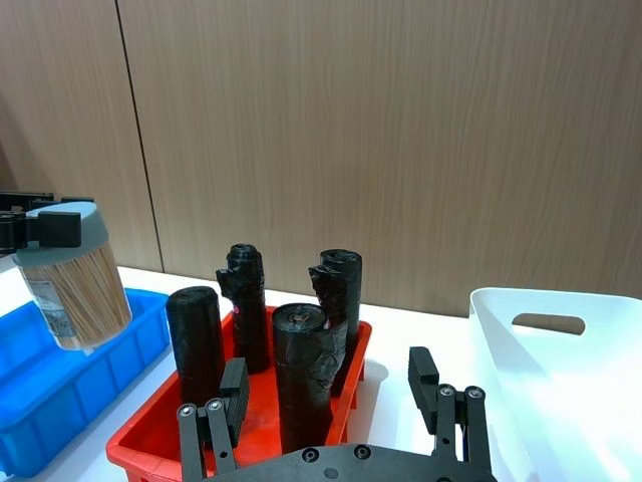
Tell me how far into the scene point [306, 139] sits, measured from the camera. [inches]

22.9

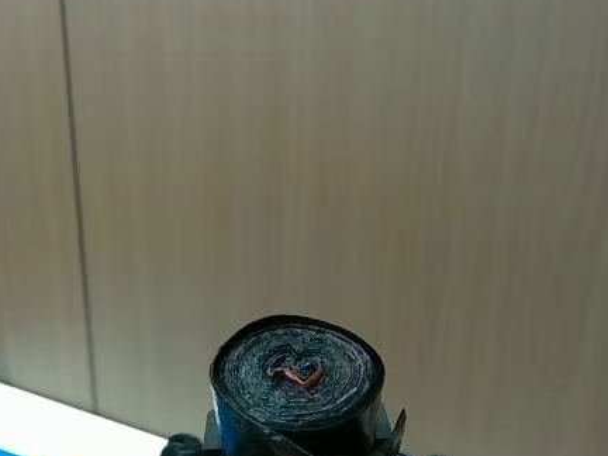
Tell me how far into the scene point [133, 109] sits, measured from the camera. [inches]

23.8

